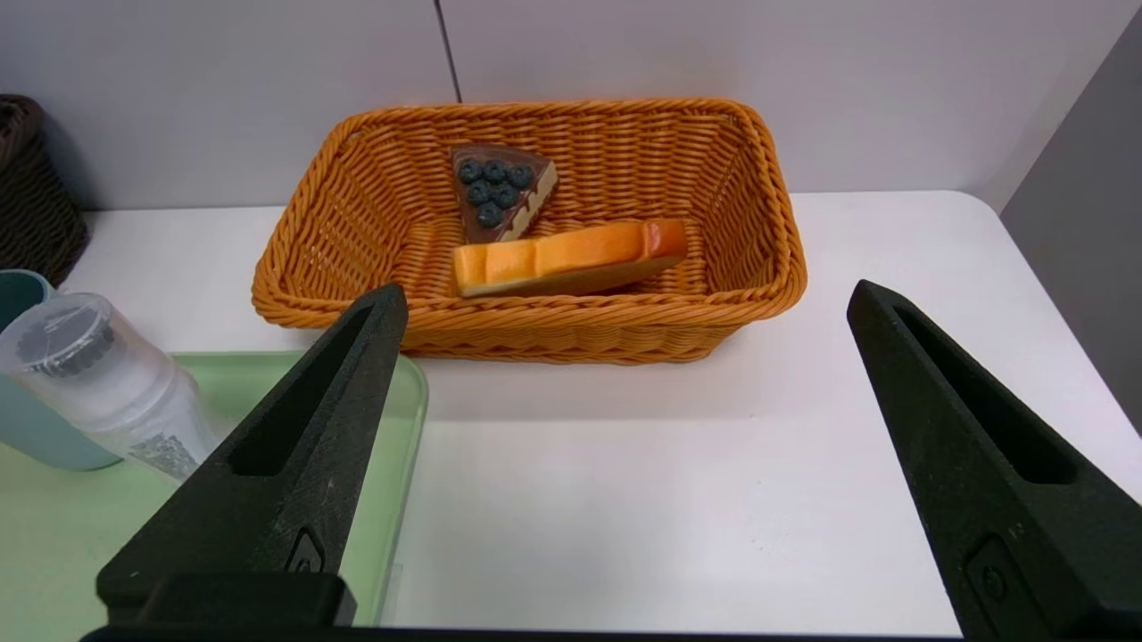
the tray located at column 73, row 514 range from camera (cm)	32
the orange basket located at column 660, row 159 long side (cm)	30
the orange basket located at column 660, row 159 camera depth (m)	0.42
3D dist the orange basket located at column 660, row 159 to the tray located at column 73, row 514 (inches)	17
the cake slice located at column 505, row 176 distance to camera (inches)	15
